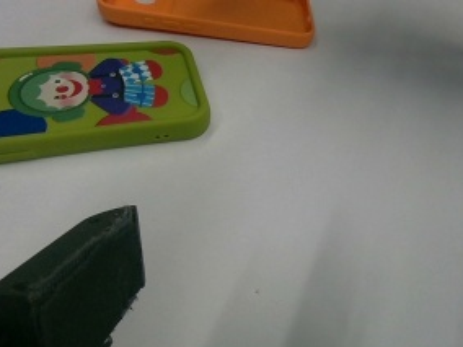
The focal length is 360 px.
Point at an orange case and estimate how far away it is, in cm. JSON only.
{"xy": [271, 21], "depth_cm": 27.5}
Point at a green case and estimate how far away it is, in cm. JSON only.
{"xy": [36, 101], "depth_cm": 17.7}
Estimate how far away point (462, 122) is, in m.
0.244
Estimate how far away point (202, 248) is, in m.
0.158
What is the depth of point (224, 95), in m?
0.219
